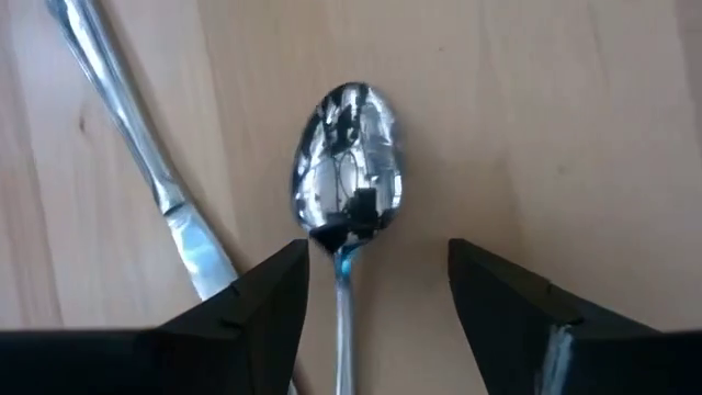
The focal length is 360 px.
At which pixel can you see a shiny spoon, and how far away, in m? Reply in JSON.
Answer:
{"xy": [350, 148], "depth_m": 0.107}

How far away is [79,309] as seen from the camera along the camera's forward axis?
15.5cm

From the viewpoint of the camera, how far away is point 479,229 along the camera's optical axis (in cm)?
10.9

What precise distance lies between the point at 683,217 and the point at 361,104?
9.3cm

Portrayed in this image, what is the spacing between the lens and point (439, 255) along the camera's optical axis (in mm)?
112

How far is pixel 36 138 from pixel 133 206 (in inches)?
2.43

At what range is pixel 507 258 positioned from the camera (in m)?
0.107

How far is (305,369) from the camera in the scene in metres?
0.126

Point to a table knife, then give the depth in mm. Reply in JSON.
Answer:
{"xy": [144, 165], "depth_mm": 141}

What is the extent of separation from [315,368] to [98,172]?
120 millimetres

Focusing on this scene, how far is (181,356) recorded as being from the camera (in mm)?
38

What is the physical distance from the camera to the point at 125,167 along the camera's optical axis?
0.145 m

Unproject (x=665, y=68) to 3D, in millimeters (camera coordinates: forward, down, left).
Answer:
(95, -35, -84)

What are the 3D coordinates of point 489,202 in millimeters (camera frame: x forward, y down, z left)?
(108, 1, -42)

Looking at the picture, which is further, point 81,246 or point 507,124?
point 81,246

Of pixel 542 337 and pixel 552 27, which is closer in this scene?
pixel 542 337

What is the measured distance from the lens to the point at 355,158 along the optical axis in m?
0.106

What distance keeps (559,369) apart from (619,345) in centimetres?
1.5

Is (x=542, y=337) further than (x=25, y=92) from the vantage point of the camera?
No
